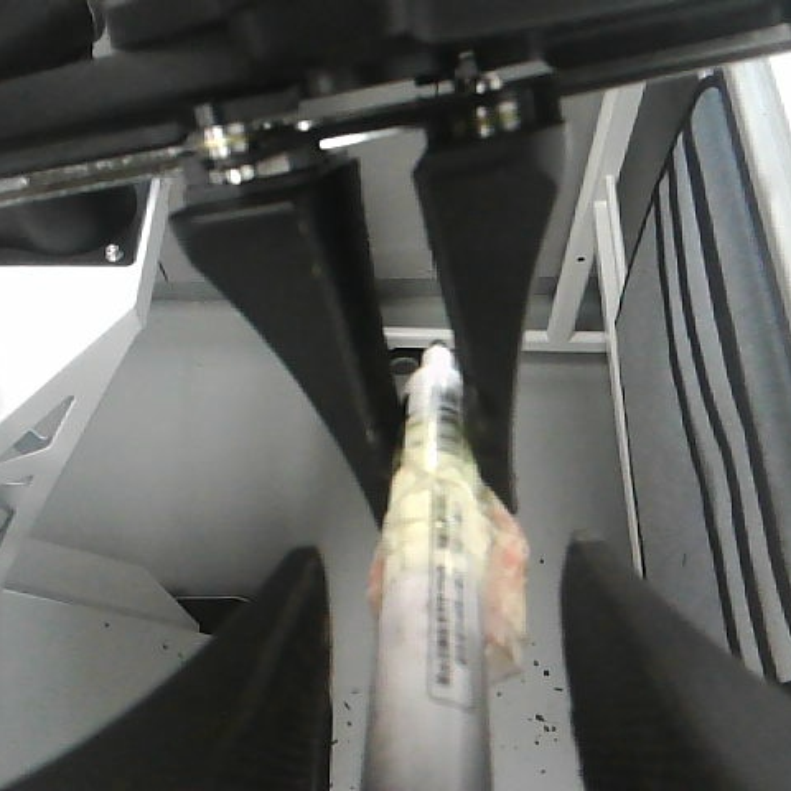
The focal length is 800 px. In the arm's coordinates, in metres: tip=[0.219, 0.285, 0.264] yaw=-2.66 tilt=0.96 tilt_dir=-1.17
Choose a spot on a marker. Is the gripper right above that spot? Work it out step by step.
Marker: pixel (442, 562)
Spot straight below the gripper: (453, 597)
Offset right in the image ≈ -0.003 m
Offset up in the image ≈ 0.001 m
Image right, in the arm's axes = (cos(yaw), sin(yaw)) = (cos(-2.66), sin(-2.66)) = (-0.886, -0.463)
Image up, in the arm's axes = (-sin(yaw), cos(yaw)) = (0.463, -0.886)
Move = offset right × image right + offset up × image up = -0.003 × (-0.886, -0.463) + 0.001 × (0.463, -0.886) = (0.003, 0.001) m
Goal = tip + move = (0.219, 0.285) + (0.003, 0.001) = (0.222, 0.286) m
Distance to move = √(0.003² + 0.001²) = 0.003 m
Lined up (within 0.02 m)? 0.003 < 0.02, so yes
